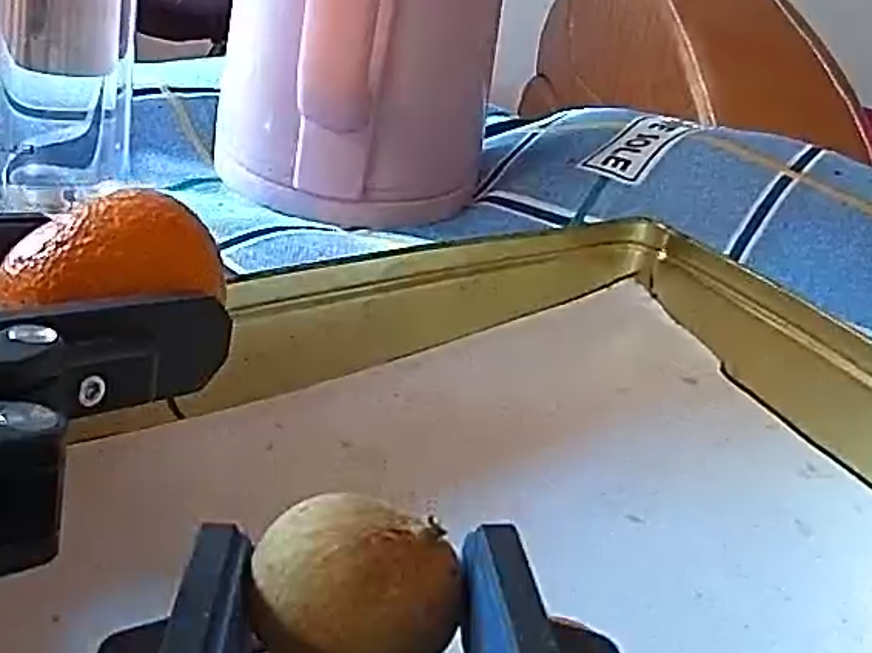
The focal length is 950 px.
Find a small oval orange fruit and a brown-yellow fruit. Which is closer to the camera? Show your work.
Small oval orange fruit: at (127, 239), depth: about 17.2 cm
Brown-yellow fruit: at (358, 593), depth: about 10.4 cm
Compare the depths: 10.4 < 17.2
Closer to the camera: brown-yellow fruit
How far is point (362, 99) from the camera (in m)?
0.372
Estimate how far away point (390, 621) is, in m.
0.103
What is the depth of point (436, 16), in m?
0.405
